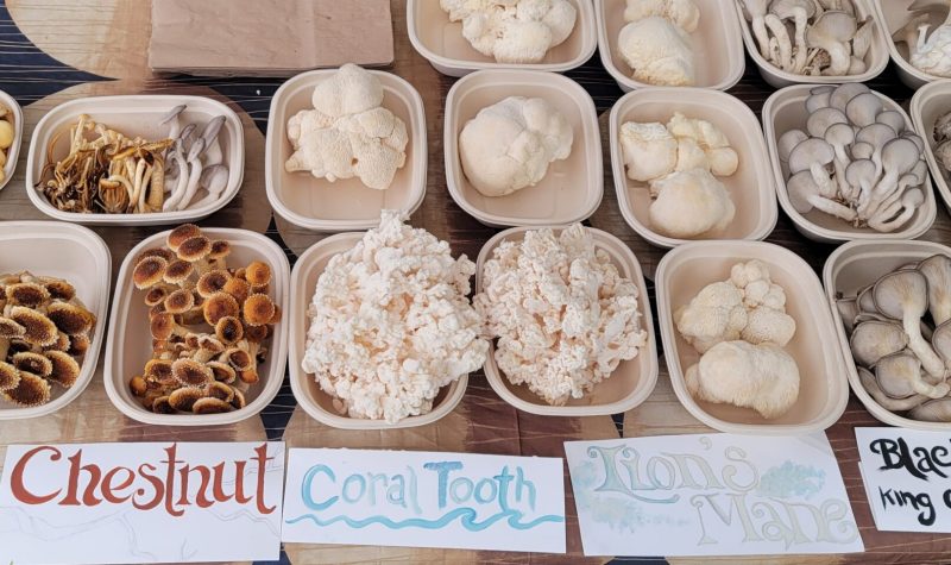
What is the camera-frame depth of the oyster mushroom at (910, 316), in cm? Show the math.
Edge pixels: (907, 270), (932, 376)
Actual span across the view ≈ 9.1 cm
Apparent span = √((932 - 907)² + (376 - 270)²) = 109 px
Focal length ≈ 670 px
Distance from the camera = focal length × actual span / apparent span = 670 × 9.1 / 109 = 55.9 cm
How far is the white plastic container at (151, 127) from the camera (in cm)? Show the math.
Edge pixels: (25, 161), (244, 159)
Actual span across the view ≈ 20.1 cm
Apparent span = √((244 - 25)² + (161 - 159)²) = 219 px
Distance from the camera = focal length × actual span / apparent span = 670 × 20.1 / 219 = 61.5 cm
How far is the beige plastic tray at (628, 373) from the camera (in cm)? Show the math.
Edge pixels: (566, 225), (566, 417)
Actual span across the view ≈ 15.9 cm
Apparent span = 417 - 225 = 192 px
Distance from the camera = focal length × actual span / apparent span = 670 × 15.9 / 192 = 55.5 cm
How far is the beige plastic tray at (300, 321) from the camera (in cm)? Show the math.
Edge pixels: (362, 232), (362, 430)
Actual span across the view ≈ 15.5 cm
Apparent span = 430 - 232 = 198 px
Distance from the camera = focal length × actual span / apparent span = 670 × 15.5 / 198 = 52.4 cm
